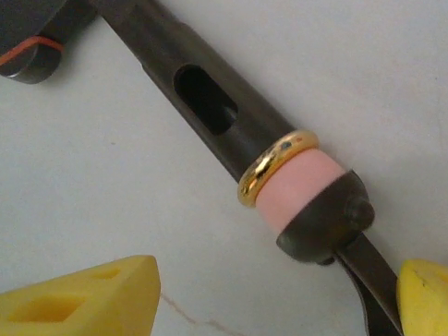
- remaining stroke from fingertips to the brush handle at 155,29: 58 millimetres
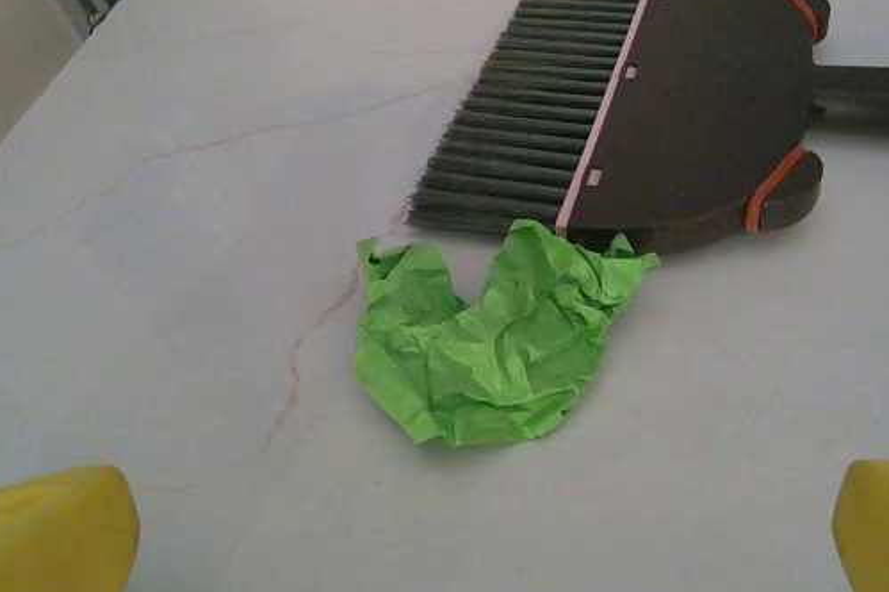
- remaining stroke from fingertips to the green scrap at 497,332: 78 millimetres
